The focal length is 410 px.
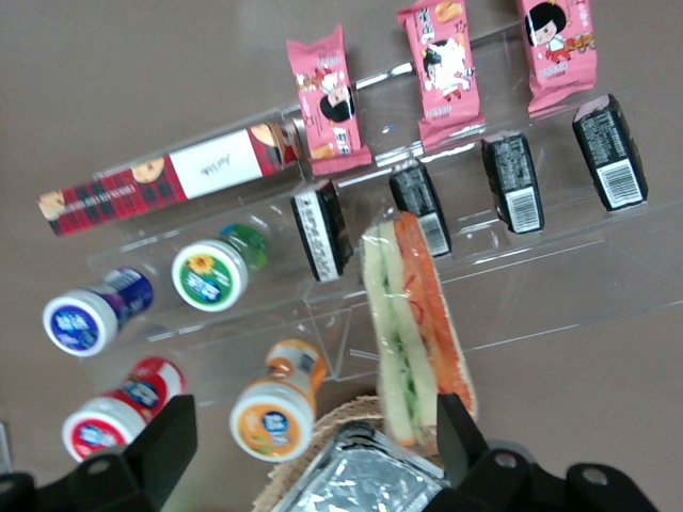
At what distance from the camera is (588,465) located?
92 millimetres

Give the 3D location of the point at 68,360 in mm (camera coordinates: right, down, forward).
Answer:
(-388, 145, 570)

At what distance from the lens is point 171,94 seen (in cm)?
44.9

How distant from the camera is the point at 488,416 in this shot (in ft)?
1.69

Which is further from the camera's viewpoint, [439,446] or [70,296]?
[70,296]

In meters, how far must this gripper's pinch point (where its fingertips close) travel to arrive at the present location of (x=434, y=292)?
0.14

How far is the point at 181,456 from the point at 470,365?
0.43 meters

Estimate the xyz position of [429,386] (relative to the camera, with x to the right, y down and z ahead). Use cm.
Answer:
(5.0, 7.8, 24.4)

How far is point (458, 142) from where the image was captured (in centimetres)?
39.5

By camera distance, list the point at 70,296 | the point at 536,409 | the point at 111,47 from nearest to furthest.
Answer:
the point at 70,296 < the point at 111,47 < the point at 536,409

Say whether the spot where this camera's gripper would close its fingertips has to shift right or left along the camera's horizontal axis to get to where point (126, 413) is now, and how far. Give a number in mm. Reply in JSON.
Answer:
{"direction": "left", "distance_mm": 152}

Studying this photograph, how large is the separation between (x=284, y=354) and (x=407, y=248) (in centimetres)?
13.0

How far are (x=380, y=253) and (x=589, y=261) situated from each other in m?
0.28

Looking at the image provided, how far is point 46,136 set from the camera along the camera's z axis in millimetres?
480

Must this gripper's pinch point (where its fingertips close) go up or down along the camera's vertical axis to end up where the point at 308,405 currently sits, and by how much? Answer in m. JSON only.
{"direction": "down", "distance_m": 0.050}

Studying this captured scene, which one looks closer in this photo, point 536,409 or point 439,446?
point 439,446

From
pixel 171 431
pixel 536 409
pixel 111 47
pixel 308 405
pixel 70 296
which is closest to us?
pixel 171 431

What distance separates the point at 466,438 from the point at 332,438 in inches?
15.71

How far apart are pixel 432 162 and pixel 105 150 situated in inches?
14.79

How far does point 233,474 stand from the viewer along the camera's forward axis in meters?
0.59

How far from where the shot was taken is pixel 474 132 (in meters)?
0.39

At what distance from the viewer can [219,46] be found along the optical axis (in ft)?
1.41

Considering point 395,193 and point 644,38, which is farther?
point 644,38

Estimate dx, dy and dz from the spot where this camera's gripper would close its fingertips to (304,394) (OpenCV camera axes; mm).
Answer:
(-19, 42, 131)

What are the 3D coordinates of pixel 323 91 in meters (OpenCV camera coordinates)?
(-0.020, -0.148, 0.366)

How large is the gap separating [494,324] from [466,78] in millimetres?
273

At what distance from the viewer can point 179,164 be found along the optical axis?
1.158 feet
